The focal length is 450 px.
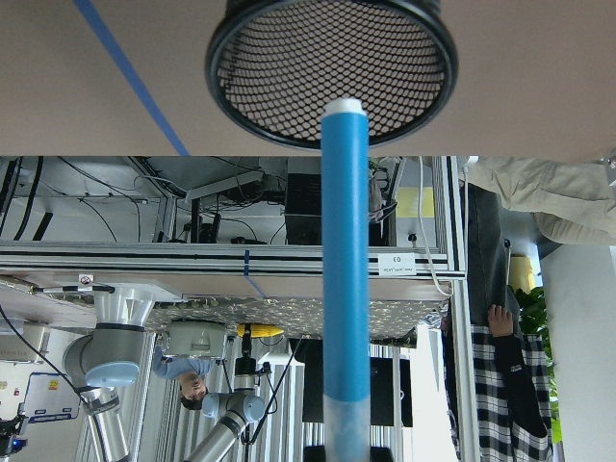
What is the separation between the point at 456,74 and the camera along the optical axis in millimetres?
154

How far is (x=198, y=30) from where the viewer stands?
267 mm

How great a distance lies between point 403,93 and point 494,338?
1821mm

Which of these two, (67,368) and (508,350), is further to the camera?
(508,350)

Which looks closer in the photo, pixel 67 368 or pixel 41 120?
pixel 41 120

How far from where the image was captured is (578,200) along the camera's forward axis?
122.5 cm

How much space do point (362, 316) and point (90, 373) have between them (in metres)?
1.136

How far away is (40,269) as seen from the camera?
3.421 ft

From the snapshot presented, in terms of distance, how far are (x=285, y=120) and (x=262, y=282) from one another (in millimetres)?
883

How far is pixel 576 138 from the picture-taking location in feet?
1.181

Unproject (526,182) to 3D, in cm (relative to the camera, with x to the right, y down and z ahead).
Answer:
(64.0, -14.0, 129.6)

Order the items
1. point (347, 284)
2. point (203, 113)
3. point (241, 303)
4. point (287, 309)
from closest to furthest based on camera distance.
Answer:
point (347, 284) < point (203, 113) < point (241, 303) < point (287, 309)

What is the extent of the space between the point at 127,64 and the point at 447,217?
0.848m

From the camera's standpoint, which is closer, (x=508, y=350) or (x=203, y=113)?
(x=203, y=113)

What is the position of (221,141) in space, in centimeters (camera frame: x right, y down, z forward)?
(-7.4, -7.8, 38.8)

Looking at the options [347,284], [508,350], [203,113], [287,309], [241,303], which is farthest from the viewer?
[508,350]

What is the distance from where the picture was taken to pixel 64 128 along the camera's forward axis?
1.235 ft

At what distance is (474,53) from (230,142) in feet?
0.681

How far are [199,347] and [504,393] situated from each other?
3.946 ft

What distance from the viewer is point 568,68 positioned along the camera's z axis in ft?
0.938

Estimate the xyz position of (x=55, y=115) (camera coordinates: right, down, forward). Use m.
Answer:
(-0.203, -0.093, 0.360)

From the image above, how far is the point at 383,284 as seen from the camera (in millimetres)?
1039

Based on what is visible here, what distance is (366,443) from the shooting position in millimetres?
147
